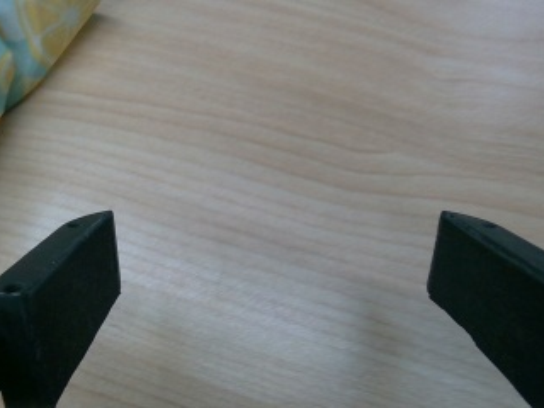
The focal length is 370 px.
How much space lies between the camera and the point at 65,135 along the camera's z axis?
152 mm

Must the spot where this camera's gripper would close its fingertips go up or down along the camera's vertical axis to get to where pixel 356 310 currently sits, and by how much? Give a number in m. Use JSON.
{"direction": "down", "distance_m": 0.029}

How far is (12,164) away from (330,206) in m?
0.131

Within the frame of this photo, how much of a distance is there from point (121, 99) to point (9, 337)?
13.0 centimetres

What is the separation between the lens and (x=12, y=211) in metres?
0.135

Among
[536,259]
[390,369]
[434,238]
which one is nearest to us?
[536,259]

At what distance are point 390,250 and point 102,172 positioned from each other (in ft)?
0.376

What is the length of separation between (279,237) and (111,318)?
64mm

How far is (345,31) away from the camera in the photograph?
18.9 centimetres

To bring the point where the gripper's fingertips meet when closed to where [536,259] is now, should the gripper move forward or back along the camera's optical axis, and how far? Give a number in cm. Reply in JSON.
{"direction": "back", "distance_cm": 3.9}

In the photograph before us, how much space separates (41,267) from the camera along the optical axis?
6.2 cm

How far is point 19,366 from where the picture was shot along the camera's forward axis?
5.7cm

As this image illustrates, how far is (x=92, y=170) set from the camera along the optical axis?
0.475 feet

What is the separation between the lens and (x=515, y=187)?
0.493ft

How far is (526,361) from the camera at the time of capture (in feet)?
0.238

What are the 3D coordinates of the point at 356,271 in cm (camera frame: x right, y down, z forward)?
(2.9, 2.3, 13.1)

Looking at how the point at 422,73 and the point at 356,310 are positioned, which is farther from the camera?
the point at 422,73

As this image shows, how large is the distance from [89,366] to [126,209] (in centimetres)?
5.5

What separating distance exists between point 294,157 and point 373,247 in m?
0.047

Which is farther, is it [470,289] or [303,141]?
[303,141]

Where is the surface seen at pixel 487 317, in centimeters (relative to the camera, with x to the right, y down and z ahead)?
(4.5, 2.4, 8.1)

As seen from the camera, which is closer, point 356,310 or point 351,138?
point 356,310

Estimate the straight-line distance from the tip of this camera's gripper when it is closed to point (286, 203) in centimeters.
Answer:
3.1

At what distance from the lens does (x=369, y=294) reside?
0.128m

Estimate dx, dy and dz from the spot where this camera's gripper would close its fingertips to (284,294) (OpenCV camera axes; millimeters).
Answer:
(4, 24, 14)

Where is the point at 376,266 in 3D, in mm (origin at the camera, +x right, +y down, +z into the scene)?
(36, 22, 133)

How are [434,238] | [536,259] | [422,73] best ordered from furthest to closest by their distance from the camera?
[422,73] > [434,238] > [536,259]
